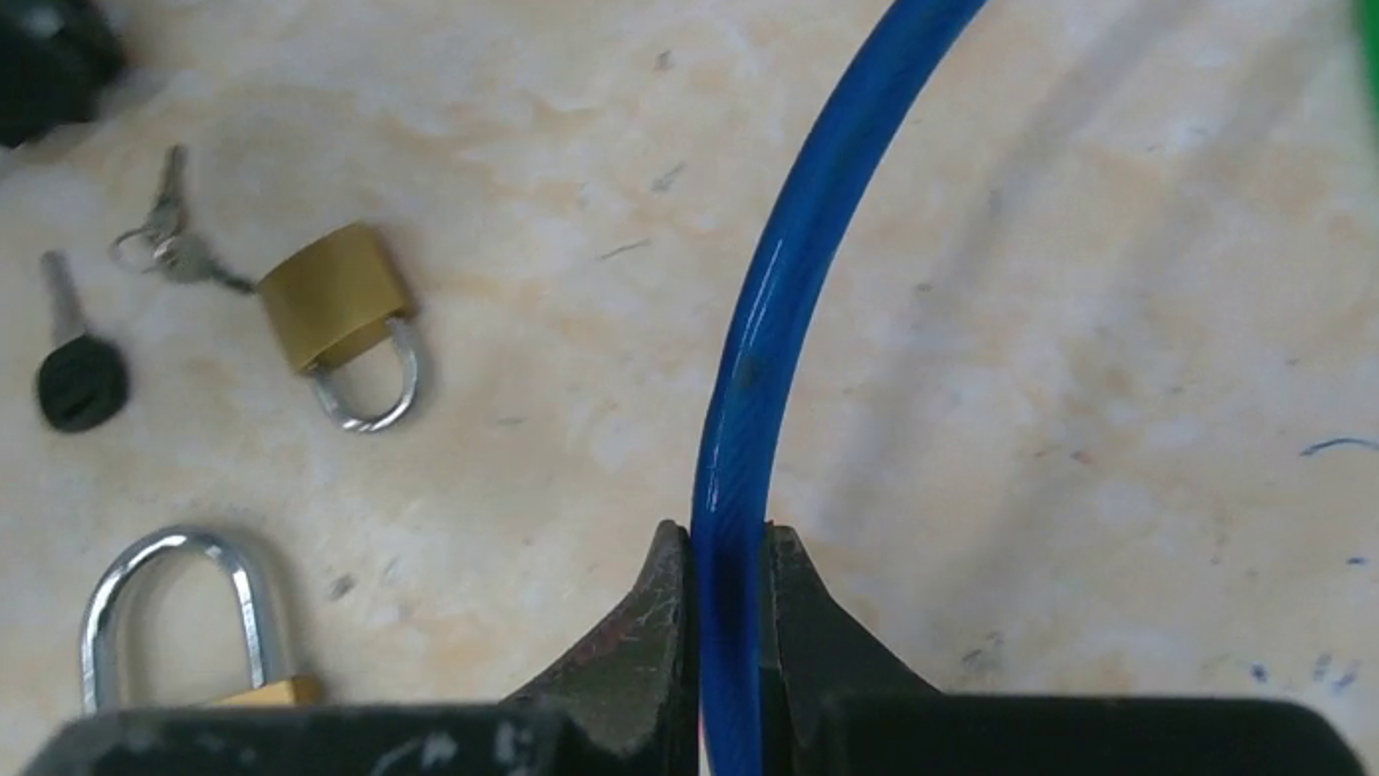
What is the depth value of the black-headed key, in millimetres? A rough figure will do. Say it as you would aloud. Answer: two hundred fifty-two millimetres
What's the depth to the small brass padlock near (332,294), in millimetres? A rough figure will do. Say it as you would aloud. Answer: two hundred thirty-eight millimetres
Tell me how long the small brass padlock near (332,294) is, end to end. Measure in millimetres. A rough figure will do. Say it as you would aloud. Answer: fifty-six millimetres
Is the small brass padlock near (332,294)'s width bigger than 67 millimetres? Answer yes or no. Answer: no
